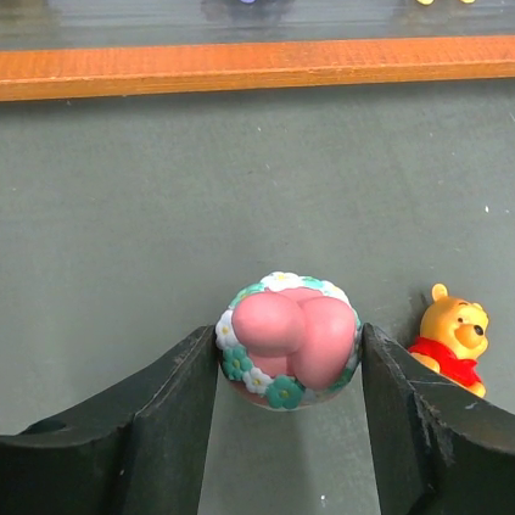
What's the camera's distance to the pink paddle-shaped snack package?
There isn't a pink paddle-shaped snack package in this view.
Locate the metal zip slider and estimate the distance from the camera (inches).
The camera can't see the metal zip slider from here.
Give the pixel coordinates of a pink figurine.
(294,329)
